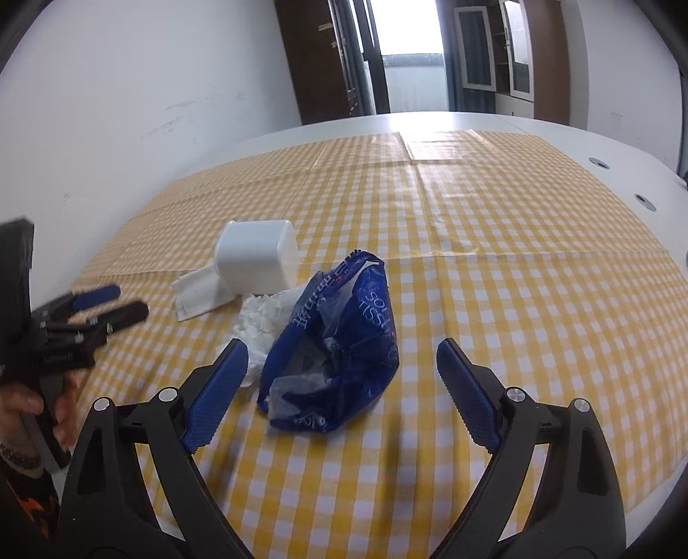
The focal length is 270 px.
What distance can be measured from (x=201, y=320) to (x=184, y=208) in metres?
0.380

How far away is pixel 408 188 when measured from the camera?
344mm

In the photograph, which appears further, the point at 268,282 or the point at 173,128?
the point at 173,128

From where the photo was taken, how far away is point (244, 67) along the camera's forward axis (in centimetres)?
112.5

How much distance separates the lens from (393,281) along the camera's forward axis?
22.1 cm

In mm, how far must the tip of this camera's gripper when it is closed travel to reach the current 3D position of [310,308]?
27

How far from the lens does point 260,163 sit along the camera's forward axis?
1.942 ft

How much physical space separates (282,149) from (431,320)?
646mm

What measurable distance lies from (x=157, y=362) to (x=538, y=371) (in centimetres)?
31.3

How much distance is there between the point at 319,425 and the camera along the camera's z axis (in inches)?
4.81

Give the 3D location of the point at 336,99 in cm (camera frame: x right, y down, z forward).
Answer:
(-5.5, -145.2, 185.2)

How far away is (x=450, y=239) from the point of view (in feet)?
0.816

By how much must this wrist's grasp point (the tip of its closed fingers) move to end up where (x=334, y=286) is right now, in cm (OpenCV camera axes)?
(-0.6, -3.0, 0.5)

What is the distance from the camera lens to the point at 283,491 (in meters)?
0.111

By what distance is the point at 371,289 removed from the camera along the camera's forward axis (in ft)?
0.412

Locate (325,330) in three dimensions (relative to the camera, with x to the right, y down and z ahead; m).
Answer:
(-0.009, 0.028, 0.130)

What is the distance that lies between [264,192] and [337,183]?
134mm

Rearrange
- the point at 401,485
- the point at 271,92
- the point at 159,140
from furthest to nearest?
the point at 271,92 → the point at 159,140 → the point at 401,485

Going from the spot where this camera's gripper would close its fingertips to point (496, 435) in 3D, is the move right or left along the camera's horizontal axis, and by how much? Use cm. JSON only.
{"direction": "right", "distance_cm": 4.4}

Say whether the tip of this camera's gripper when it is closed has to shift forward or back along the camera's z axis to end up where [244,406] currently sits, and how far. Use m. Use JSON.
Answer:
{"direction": "forward", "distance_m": 0.027}

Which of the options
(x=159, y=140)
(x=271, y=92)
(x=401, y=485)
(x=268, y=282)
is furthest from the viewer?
(x=271, y=92)

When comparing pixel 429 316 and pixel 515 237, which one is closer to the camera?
pixel 429 316

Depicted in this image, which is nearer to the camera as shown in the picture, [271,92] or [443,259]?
[443,259]

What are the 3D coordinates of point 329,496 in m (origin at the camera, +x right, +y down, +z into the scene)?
(-0.007, 0.122, 0.107)

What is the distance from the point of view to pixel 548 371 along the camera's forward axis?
13.0cm

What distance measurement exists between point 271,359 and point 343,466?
0.076 meters

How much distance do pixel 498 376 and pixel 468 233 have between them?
158 mm
